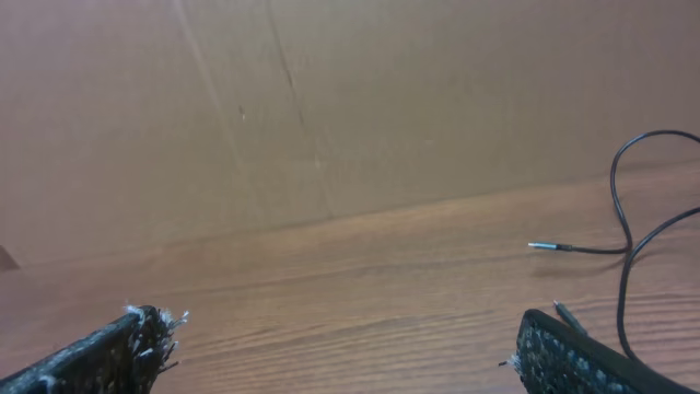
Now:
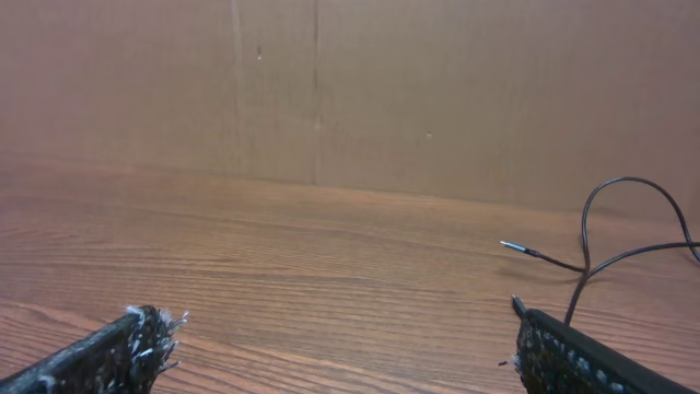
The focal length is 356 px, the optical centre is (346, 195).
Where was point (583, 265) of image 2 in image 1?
[625, 242]
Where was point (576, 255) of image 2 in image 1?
[615, 230]
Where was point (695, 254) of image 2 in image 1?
out of view
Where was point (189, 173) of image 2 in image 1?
[213, 239]
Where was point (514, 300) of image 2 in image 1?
[556, 304]
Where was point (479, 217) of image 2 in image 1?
[502, 211]
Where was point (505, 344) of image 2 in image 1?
hidden
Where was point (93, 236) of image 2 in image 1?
hidden
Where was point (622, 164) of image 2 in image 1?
[640, 115]
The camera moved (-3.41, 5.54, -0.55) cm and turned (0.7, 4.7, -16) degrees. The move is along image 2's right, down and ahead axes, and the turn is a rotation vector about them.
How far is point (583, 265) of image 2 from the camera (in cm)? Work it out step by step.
Same point in image 1: (625, 242)
Lens distortion: small
Corrected for the turn = (625, 242) rotated by (-0.7, -4.7, 16) degrees = (559, 311)
Parallax in y = 311 - 265 = 46 px
Pixels from centre = 311 - 195 = 116 px
Depth = (focal length * move down - pixels from centre * move ahead) / parallax = (356 * 5.54 - 116 * (-0.55)) / 46 = (1972.24 - (-63.8)) / 46 = 2036.04 / 46 = 44.3 cm
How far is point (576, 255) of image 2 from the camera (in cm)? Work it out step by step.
Same point in image 1: (615, 230)
Lens distortion: small
Corrected for the turn = (615, 230) rotated by (-0.7, -4.7, 16) degrees = (553, 298)
Parallax in y = 298 - 255 = 43 px
Pixels from centre = 298 - 195 = 103 px
Depth = (focal length * move down - pixels from centre * move ahead) / parallax = (356 * 5.54 - 103 * (-0.55)) / 43 = (1972.24 - (-56.65)) / 43 = 2028.89 / 43 = 47.2 cm
